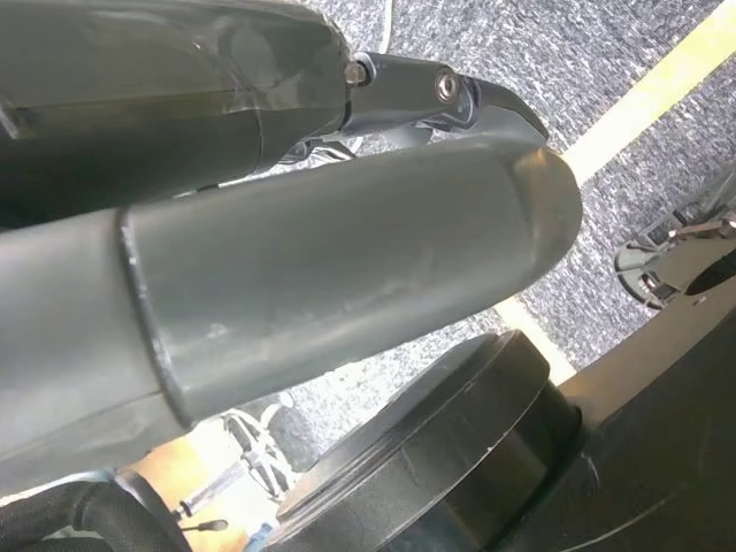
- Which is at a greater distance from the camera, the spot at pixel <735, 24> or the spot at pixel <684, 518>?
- The spot at pixel <735, 24>.
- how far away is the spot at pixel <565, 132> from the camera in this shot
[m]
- ~0.607 metres.
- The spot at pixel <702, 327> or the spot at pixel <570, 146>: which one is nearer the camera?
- The spot at pixel <702, 327>.
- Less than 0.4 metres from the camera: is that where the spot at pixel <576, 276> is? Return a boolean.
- False
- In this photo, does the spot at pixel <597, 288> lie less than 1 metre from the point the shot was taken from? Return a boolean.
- True
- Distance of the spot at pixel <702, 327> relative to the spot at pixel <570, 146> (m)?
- ~0.493 metres.
